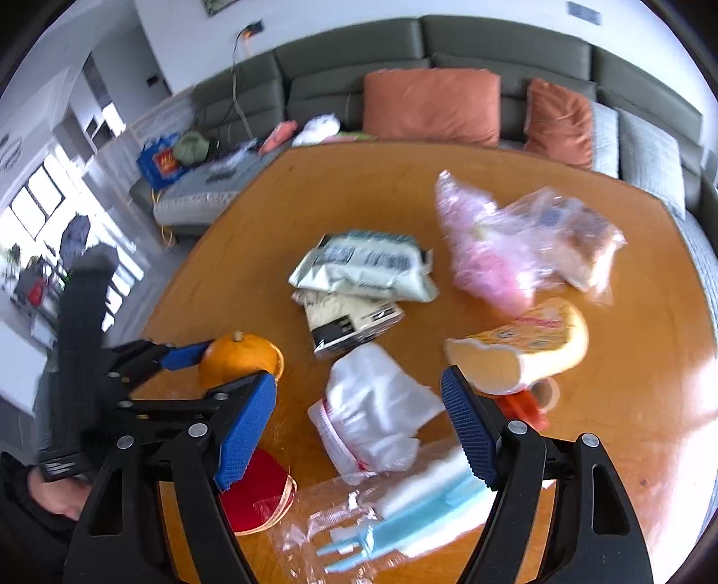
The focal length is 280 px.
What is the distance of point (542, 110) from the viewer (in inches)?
25.34

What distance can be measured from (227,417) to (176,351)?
14.1 centimetres

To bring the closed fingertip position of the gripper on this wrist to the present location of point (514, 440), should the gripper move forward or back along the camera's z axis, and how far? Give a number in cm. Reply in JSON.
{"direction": "back", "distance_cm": 6.4}

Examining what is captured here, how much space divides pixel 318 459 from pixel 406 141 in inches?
17.97

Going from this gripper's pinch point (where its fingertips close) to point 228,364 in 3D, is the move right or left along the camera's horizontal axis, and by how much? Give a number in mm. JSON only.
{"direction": "left", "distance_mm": 94}

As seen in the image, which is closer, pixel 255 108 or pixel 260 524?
pixel 260 524

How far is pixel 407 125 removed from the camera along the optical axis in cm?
89.4

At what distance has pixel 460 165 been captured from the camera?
333mm

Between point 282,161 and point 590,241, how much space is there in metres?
0.488

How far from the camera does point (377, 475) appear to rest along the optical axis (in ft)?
0.468

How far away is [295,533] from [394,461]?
3.66 inches

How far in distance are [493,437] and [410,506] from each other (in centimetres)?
8.7

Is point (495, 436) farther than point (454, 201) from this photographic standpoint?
No

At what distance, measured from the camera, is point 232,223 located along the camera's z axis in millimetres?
362

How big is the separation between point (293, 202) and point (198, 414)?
12.11 inches

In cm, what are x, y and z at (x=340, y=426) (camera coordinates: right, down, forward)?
(-1.2, 8.1, 16.8)

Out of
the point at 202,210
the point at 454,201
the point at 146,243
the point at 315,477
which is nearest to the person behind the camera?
the point at 315,477

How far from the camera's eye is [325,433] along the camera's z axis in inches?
6.55

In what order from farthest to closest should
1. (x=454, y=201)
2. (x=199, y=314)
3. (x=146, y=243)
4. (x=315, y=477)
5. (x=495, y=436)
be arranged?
1. (x=146, y=243)
2. (x=199, y=314)
3. (x=454, y=201)
4. (x=315, y=477)
5. (x=495, y=436)

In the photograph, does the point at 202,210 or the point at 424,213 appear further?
the point at 202,210

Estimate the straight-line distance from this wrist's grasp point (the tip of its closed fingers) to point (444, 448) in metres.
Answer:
0.075

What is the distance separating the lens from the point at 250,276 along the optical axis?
0.952 ft

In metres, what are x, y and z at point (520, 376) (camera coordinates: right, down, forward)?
(0.077, 0.035, 0.112)

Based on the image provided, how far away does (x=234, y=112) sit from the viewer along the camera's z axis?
1.218m

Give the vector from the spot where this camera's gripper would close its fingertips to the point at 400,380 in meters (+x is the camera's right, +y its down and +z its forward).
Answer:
(0.027, 0.016, 0.051)

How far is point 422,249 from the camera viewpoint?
0.256 m

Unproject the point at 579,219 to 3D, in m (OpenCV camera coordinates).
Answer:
(0.200, -0.076, 0.183)
